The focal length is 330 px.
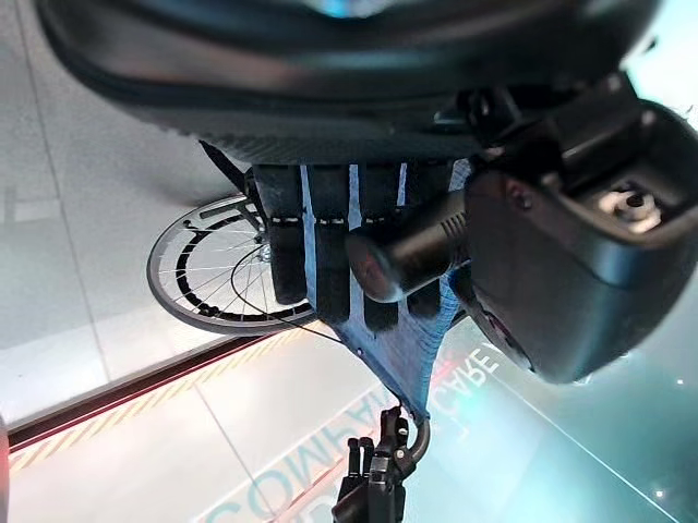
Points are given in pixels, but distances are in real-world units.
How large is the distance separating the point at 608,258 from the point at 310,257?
9.4 cm

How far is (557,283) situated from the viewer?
8.0 centimetres

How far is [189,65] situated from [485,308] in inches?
3.97

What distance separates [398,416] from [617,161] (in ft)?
1.38

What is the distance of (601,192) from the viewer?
70 millimetres

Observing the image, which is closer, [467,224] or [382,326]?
[467,224]

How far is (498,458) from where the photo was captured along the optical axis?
41.50 inches

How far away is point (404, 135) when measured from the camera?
6.8 centimetres

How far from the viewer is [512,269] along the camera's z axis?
0.09 m

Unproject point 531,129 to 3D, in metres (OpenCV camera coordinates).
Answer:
(0.036, -0.030, 0.071)

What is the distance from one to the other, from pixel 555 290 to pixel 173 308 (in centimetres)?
69.2

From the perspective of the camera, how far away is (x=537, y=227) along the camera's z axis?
0.251ft

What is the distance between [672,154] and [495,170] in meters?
0.04

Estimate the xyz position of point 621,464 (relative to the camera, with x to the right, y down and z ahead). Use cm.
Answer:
(82.8, 63.0, 105.8)

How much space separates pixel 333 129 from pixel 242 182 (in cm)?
68.7

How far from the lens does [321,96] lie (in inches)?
2.11

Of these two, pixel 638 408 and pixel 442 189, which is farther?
pixel 638 408

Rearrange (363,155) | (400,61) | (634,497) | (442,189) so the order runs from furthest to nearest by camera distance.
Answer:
1. (634,497)
2. (442,189)
3. (363,155)
4. (400,61)

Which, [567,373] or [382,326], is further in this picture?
[382,326]

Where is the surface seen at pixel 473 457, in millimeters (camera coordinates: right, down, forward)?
(343, 591, 1042)

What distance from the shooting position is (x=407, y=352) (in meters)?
0.30

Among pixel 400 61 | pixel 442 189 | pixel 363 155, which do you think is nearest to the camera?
pixel 400 61

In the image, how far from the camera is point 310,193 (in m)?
0.12
